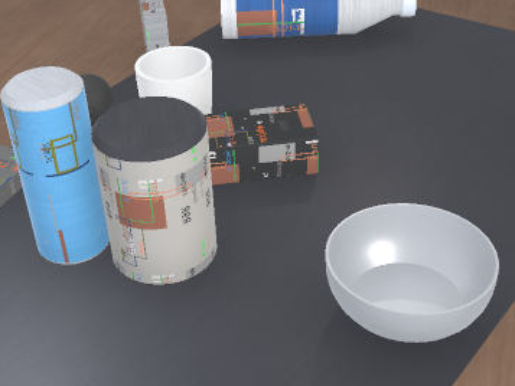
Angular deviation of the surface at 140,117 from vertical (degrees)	90
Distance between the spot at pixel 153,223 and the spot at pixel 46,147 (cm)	8.3
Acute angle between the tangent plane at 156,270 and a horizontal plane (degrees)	90
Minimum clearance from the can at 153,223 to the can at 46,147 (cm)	0.5
